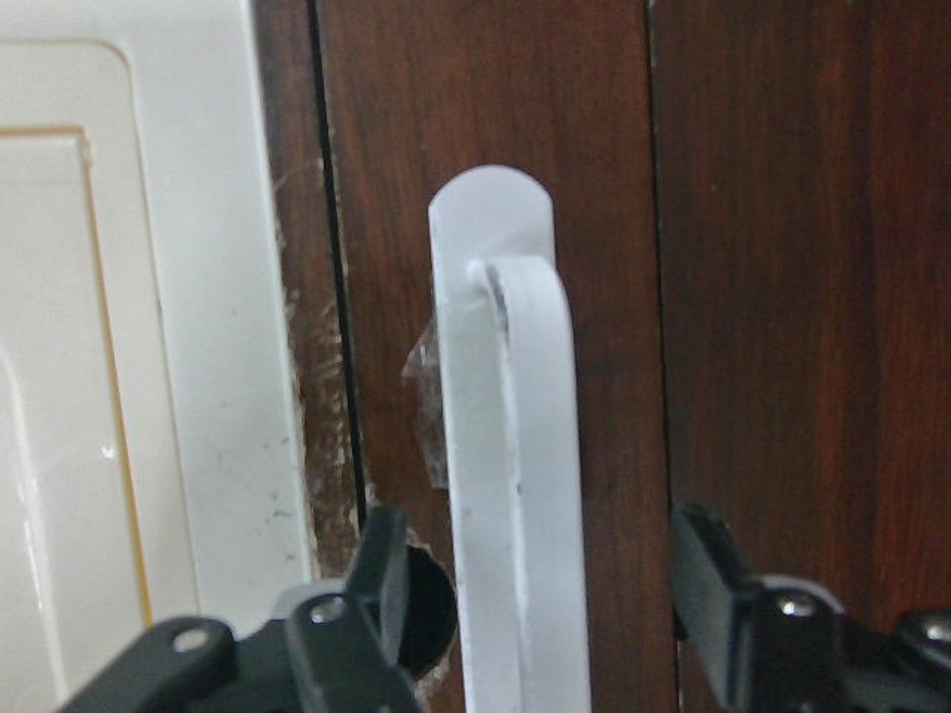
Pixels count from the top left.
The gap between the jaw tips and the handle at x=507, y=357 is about 46mm.
